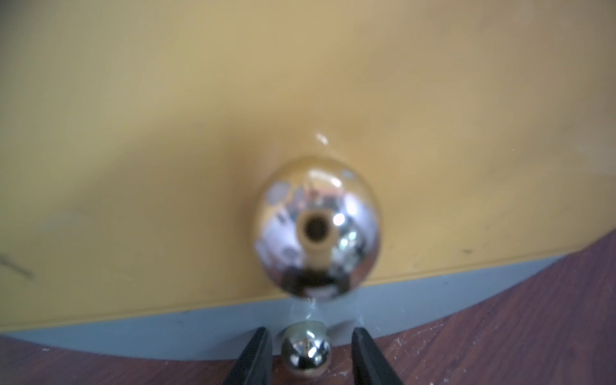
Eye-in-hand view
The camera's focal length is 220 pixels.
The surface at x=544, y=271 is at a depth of 7.1 inches.
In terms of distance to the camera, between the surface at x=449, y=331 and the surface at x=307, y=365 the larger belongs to the surface at x=449, y=331.
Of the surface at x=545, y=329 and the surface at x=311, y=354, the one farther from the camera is the surface at x=545, y=329.
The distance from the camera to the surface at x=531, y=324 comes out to 6.1 inches.
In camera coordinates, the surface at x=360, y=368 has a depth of 3.0 inches.
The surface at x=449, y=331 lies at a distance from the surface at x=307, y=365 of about 4.6 inches.
